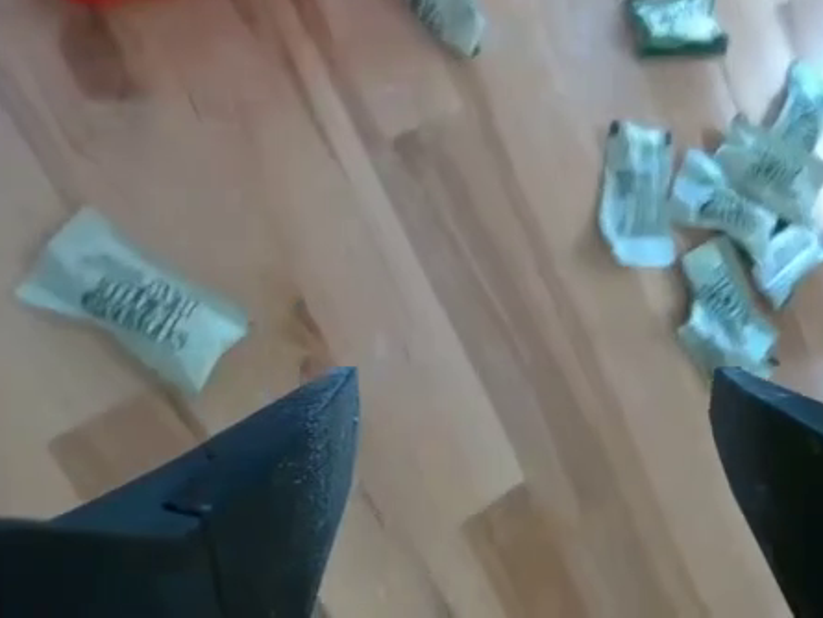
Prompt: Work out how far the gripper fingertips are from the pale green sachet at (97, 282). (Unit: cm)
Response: 15.4 cm

